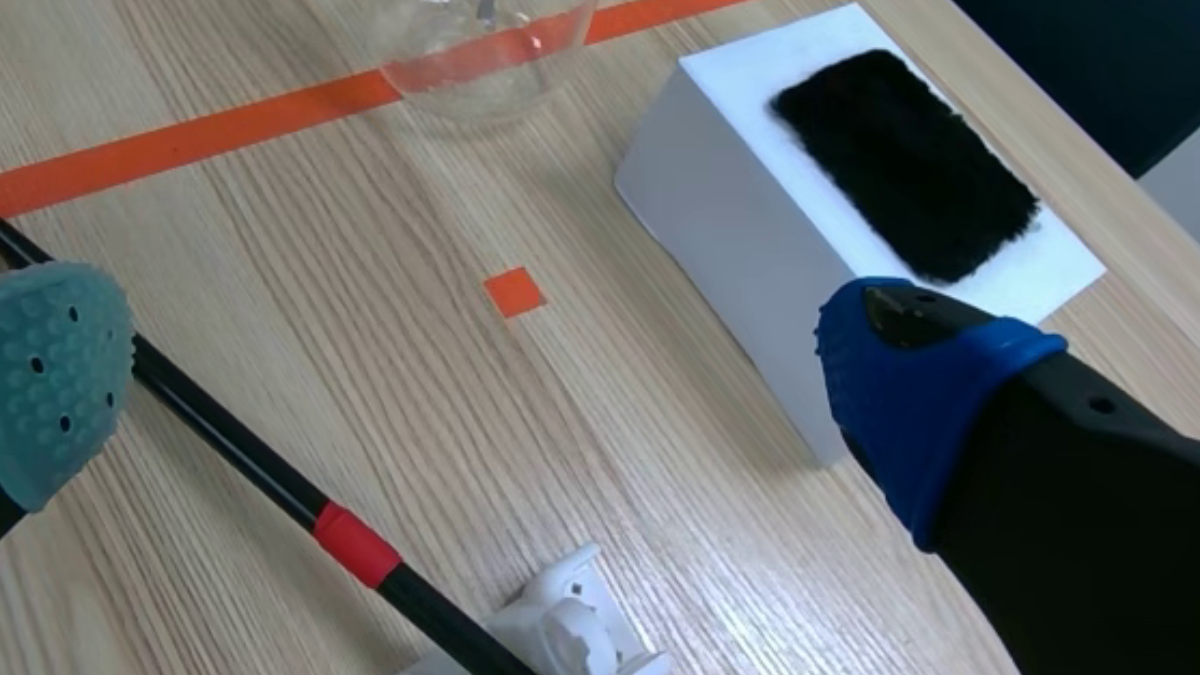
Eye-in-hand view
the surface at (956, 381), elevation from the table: 222 millimetres
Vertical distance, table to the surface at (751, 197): 61 millimetres
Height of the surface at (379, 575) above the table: 30 millimetres
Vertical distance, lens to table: 287 millimetres
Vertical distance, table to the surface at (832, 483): 0 millimetres
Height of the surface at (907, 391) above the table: 215 millimetres
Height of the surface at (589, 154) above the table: 0 millimetres
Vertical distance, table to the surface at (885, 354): 214 millimetres
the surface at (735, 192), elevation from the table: 56 millimetres
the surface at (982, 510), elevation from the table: 218 millimetres
